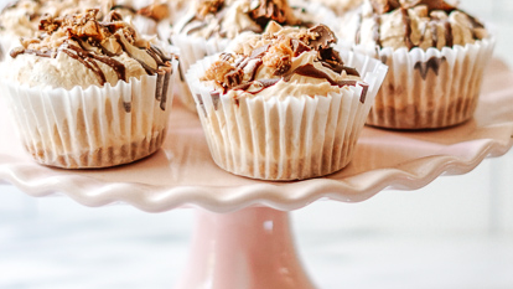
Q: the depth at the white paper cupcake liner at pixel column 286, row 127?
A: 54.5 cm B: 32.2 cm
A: A
